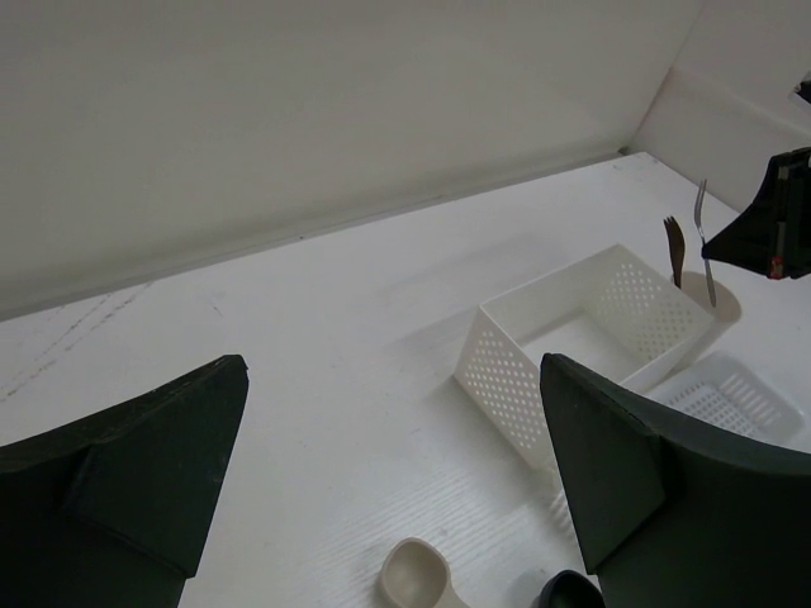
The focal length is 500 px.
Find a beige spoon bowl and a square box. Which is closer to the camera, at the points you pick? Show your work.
Beige spoon bowl: pixel (418, 580), depth ≈ 34.8 cm
Square box: pixel (559, 336), depth ≈ 53.9 cm
Comparison: 34.8 < 53.9
Closer: beige spoon bowl
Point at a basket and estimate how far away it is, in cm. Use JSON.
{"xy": [743, 399], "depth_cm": 51.3}
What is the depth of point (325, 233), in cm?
60.2
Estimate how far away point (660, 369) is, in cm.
47.4
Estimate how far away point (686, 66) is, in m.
0.806
